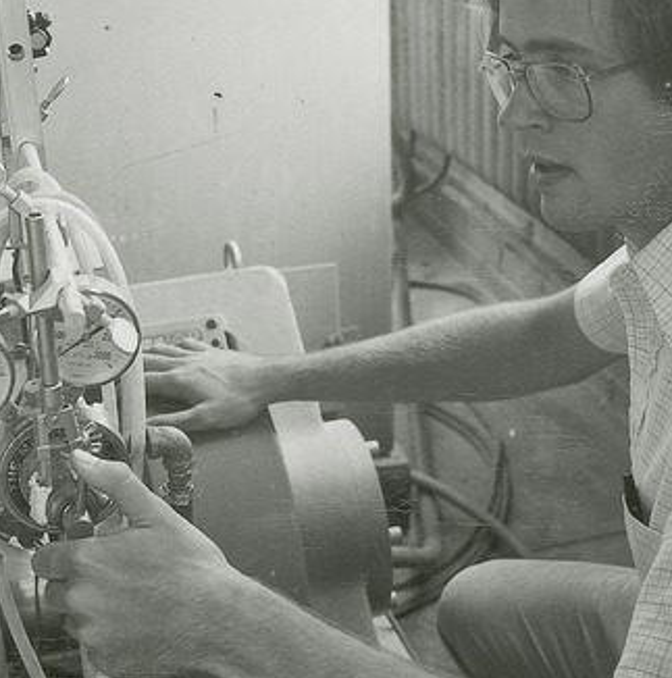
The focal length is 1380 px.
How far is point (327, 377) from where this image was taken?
4.59ft

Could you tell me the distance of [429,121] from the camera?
185cm

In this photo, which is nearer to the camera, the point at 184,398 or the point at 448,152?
the point at 184,398

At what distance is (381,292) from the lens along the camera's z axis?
193cm

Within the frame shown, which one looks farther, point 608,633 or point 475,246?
point 475,246

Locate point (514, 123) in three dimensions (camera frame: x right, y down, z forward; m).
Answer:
(0.13, -0.16, 1.06)

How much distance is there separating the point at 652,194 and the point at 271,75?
823mm

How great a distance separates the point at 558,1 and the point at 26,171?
0.41 m

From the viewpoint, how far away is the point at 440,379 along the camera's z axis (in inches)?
58.0

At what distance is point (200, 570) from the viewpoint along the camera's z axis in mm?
980

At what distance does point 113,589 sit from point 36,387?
155 mm

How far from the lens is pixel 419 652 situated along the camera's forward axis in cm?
187

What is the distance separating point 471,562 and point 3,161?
1.03 meters

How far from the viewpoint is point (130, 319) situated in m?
0.93

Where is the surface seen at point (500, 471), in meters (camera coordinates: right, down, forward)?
(0.24, 0.19, 2.03)

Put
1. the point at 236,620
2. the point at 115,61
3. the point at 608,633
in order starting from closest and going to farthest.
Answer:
the point at 236,620 < the point at 608,633 < the point at 115,61

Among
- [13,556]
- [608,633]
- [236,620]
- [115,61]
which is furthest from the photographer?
[115,61]

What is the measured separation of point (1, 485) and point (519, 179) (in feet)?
2.59

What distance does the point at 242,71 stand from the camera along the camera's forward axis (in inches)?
70.4

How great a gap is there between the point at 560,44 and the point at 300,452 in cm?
46

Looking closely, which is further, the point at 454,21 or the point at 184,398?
the point at 454,21

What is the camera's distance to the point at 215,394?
1292mm

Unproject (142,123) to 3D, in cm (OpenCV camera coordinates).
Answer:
(-24, -27, 174)
